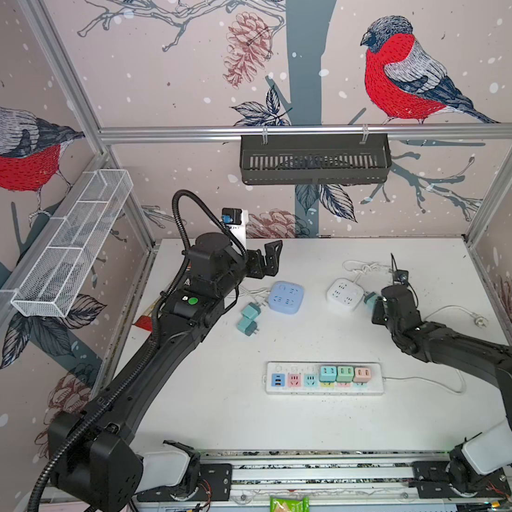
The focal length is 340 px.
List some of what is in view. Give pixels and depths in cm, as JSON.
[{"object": "white multicolour power strip", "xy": [303, 378], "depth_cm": 87.6}, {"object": "green charger plug", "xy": [344, 373], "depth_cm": 83.4}, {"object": "pink USB charger plug", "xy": [362, 375], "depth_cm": 83.3}, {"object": "blue square power socket", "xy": [287, 297], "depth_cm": 104.2}]
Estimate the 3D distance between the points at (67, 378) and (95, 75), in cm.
76.1
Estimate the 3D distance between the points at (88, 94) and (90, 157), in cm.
16.4
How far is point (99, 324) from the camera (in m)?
0.978
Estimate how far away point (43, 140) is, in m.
0.783
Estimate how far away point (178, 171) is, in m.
1.066
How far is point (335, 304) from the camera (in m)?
1.038
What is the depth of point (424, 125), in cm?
95.4
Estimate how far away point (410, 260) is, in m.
1.173
